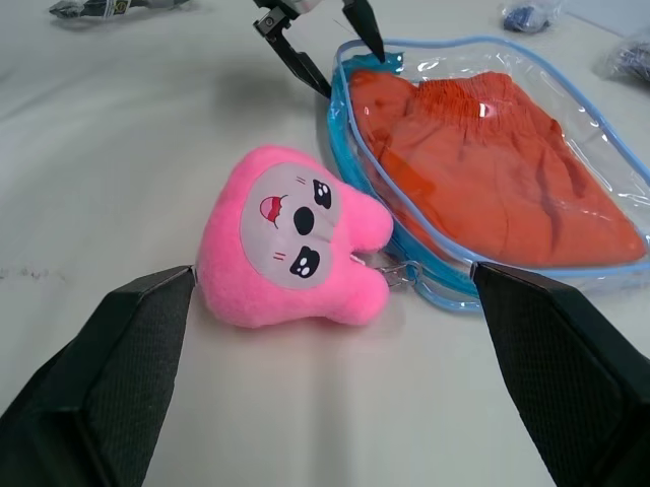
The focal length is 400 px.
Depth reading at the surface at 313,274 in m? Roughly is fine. 0.18 m from the camera.
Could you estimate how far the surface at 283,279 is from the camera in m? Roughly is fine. It's roughly 0.17 m from the lens.
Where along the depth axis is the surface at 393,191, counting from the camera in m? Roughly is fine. About 0.24 m.
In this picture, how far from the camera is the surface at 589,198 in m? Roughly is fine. I'd say 0.27 m.
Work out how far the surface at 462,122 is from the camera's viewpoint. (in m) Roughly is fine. That's 0.31 m.
